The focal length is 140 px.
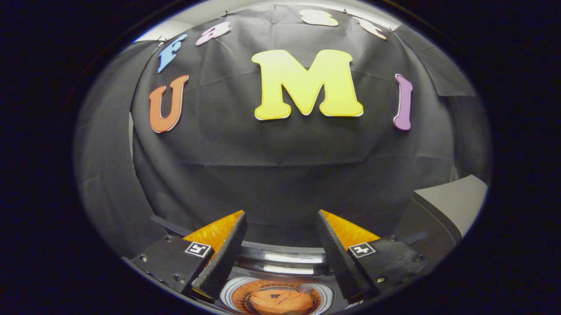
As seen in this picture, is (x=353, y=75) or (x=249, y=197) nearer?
(x=353, y=75)

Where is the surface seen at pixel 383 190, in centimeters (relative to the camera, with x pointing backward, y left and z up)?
(-46.7, -41.4, -15.3)

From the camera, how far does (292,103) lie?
0.412 m

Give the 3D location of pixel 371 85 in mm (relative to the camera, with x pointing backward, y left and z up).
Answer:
(-361, -311, 299)

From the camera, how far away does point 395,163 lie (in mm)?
433

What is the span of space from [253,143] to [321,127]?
22.9cm

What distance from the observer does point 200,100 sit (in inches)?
17.03

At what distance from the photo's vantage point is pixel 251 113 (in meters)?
0.433

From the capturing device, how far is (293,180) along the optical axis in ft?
1.574

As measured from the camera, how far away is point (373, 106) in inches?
15.15

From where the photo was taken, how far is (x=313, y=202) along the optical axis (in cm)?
49.6

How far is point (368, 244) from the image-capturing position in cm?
6.7

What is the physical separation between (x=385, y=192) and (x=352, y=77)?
0.532 metres

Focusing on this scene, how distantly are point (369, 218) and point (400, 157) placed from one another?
33.4 centimetres

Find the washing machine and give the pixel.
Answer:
(280,262)

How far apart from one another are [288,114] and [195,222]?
2.613 feet

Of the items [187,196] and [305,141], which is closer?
[305,141]

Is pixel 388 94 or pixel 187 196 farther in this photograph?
pixel 187 196
